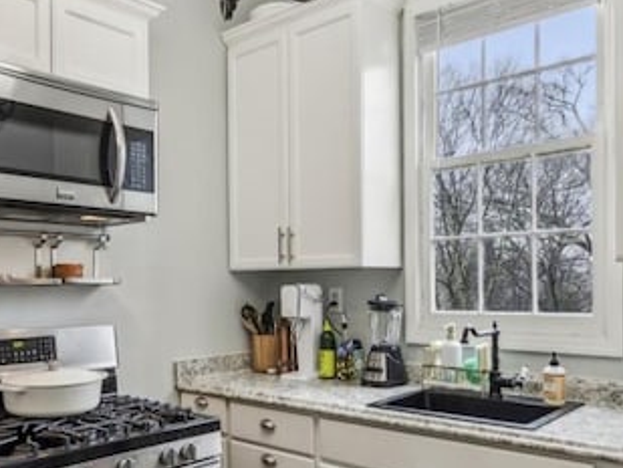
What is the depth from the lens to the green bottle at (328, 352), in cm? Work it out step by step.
Opposite edges: (327, 317), (327, 379)
Physical size across the line of sight ~ 28.0 cm
Size in pixels = 379 - 317 = 62 px
Focal length ~ 640 px
Depth = focal length * physical size / size in pixels = 640 * 28.0 / 62 = 289.0 cm
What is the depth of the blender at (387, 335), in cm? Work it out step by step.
Opposite edges: (385, 295), (385, 387)
Physical size across the line of sight ~ 39.0 cm
Size in pixels = 387 - 295 = 92 px
Depth = focal length * physical size / size in pixels = 640 * 39.0 / 92 = 271.3 cm
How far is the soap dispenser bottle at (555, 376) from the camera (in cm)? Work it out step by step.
Opposite edges: (554, 353), (554, 404)
Physical size across the line of sight ~ 18.2 cm
Size in pixels = 404 - 353 = 51 px
Depth = focal length * physical size / size in pixels = 640 * 18.2 / 51 = 228.4 cm
